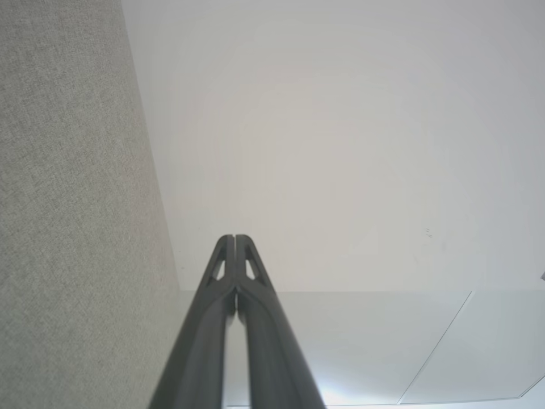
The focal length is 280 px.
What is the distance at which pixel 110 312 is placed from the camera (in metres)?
0.243

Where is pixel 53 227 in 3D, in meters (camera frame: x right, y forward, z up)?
(-0.145, 0.169, -0.016)

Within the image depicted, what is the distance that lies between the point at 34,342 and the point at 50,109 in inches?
5.89

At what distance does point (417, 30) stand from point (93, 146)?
1.523 ft

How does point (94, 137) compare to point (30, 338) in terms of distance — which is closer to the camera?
point (30, 338)

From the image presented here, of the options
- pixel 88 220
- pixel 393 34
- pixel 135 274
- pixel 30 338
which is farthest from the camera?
pixel 393 34

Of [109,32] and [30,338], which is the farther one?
[109,32]

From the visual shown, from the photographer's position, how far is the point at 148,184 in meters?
0.349

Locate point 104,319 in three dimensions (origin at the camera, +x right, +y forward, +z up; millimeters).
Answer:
(-149, 234, -103)

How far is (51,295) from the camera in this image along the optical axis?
0.170 m

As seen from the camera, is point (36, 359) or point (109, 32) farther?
point (109, 32)

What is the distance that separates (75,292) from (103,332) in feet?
0.198

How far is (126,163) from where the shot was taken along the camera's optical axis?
0.280m

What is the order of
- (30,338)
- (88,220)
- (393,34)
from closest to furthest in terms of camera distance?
(30,338), (88,220), (393,34)

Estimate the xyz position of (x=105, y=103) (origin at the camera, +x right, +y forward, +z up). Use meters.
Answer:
(-0.154, 0.239, 0.093)

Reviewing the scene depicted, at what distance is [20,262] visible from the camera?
0.144 metres

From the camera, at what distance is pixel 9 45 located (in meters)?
0.132

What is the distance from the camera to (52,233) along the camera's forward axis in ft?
0.552

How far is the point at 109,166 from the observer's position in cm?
24.3

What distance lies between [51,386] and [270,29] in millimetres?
464

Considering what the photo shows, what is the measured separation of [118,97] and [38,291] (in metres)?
0.198

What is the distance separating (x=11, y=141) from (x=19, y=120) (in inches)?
0.56

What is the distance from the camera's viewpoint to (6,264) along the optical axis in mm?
134
